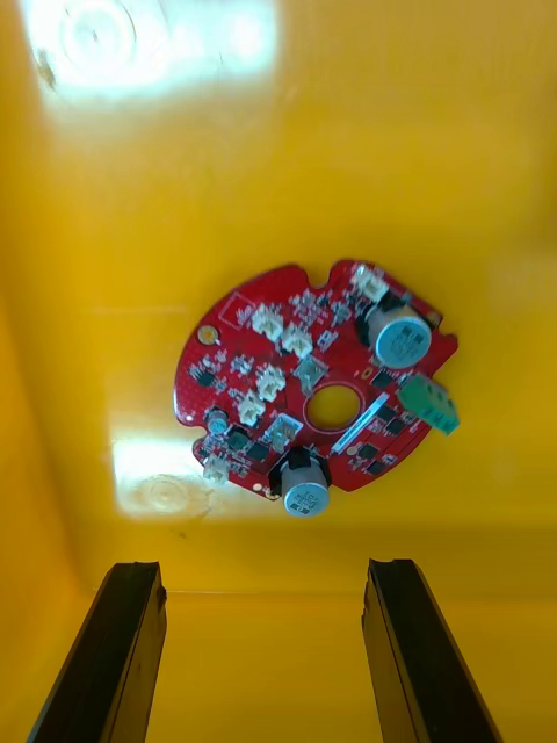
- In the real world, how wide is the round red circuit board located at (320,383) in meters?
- 0.100 metres.
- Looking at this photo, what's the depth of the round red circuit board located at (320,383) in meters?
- 0.151 metres.
